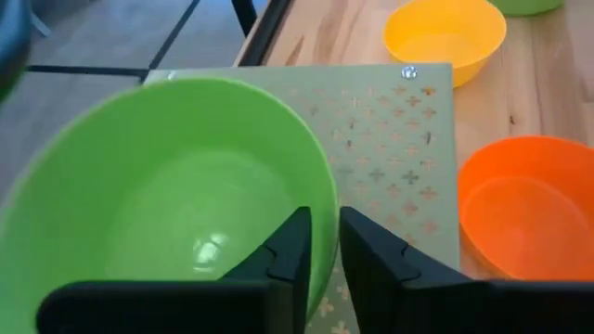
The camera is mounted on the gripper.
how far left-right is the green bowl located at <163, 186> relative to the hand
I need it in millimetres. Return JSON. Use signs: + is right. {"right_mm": -76}
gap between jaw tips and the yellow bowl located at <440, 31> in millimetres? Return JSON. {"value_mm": 346}
